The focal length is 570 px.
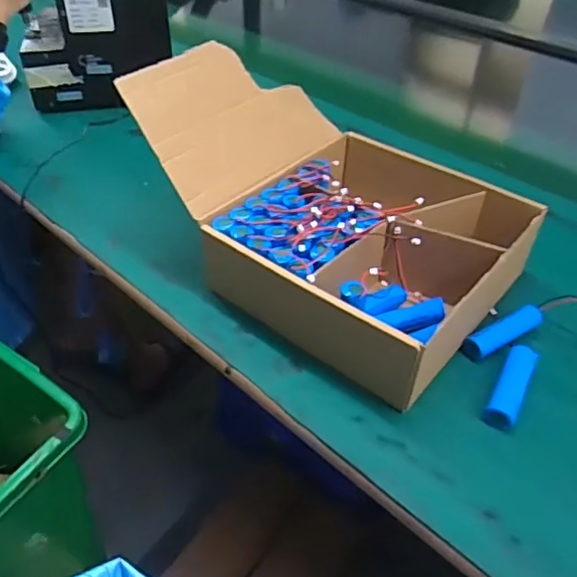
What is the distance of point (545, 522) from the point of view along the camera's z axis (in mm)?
358

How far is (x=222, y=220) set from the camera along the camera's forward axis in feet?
1.466

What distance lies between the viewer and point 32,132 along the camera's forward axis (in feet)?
2.266

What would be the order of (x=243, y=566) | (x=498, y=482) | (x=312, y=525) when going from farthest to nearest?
(x=312, y=525) → (x=243, y=566) → (x=498, y=482)

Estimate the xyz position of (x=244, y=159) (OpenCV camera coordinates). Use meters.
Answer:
(-0.038, -0.110, 0.485)

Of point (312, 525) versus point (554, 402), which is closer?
point (554, 402)

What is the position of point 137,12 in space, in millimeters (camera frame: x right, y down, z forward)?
(-178, -323, 658)

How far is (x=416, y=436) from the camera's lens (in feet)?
1.273

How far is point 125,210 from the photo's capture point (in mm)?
576

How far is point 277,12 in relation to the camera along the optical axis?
2.695 metres

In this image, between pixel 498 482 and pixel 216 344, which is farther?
pixel 216 344

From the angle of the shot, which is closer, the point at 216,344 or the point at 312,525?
the point at 216,344

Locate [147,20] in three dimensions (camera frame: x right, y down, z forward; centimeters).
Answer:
(-16.8, -31.6, 66.4)

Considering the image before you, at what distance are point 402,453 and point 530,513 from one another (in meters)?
0.082

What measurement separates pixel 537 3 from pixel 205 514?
5.568 feet

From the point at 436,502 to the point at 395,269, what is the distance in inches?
7.39

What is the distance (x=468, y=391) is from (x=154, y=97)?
0.325m

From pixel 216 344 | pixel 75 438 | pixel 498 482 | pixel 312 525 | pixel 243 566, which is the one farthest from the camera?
pixel 312 525

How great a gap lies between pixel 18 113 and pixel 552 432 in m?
0.696

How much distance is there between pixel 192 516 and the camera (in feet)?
3.854

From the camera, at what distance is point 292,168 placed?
50.5 centimetres

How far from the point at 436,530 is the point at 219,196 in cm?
28.8

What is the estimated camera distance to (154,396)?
127.6cm
